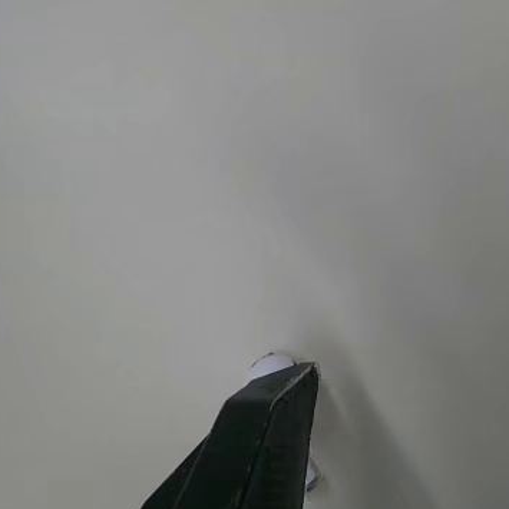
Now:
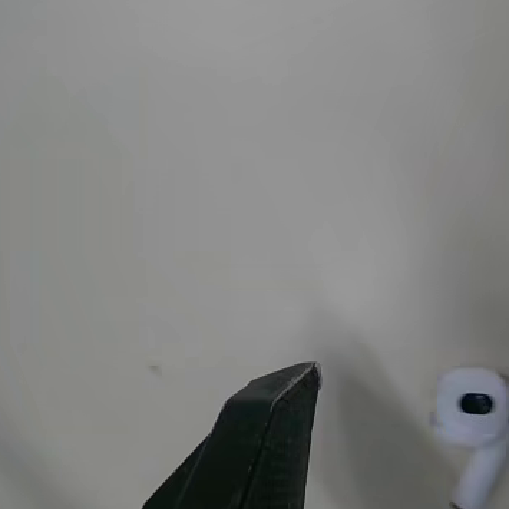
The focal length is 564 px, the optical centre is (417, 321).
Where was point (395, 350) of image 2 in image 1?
[147, 349]
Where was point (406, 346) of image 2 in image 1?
[159, 345]
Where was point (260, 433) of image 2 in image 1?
on the gripper
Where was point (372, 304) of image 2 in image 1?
[127, 302]
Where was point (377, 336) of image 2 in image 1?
[131, 333]
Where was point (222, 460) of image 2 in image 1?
on the gripper
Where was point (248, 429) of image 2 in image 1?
on the gripper
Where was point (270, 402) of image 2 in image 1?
on the gripper
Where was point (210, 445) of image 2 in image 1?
on the gripper
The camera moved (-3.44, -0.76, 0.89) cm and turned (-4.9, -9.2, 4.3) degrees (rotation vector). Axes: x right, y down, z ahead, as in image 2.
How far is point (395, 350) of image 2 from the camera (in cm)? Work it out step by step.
In image 1: (147, 349)
Lens distortion: small
Corrected for the turn = (147, 349) rotated by (4.9, 9.2, -4.3) degrees = (252, 316)
Disparity in x = 252 − 395 = -143 px
Pixels from centre = 252 − 417 = -165 px
Depth = (focal length × move right − pixels from centre × move ahead) ÷ disparity = (564 × (-3.44) − (-165) × 0.89) ÷ (-143) = (-1940.16 − (-146.85)) ÷ (-143) = -1793.31 ÷ (-143) = 12.5 cm
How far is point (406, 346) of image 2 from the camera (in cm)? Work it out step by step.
In image 1: (159, 345)
Lens distortion: small
Corrected for the turn = (159, 345) rotated by (4.9, 9.2, -4.3) degrees = (263, 312)
Disparity in x = 263 − 406 = -143 px
Pixels from centre = 263 − 417 = -154 px
Depth = (focal length × move right − pixels from centre × move ahead) ÷ disparity = (564 × (-3.44) − (-154) × 0.89) ÷ (-143) = (-1940.16 − (-137.06)) ÷ (-143) = -1803.1 ÷ (-143) = 12.6 cm
